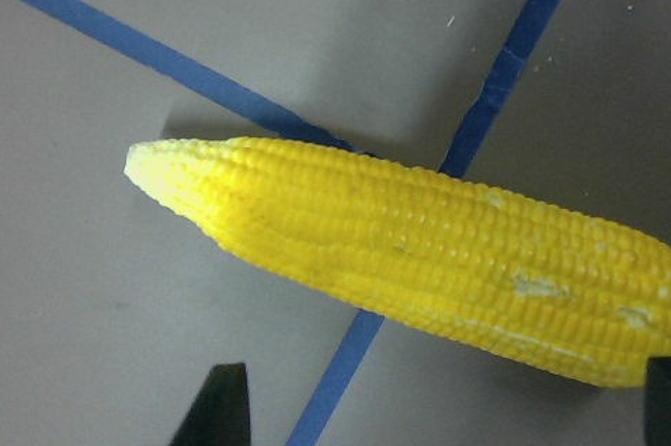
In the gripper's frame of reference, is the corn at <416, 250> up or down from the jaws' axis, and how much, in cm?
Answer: 2.2cm up.
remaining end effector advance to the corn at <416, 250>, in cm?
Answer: 3.3cm.
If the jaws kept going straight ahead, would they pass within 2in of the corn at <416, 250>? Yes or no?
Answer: Yes.
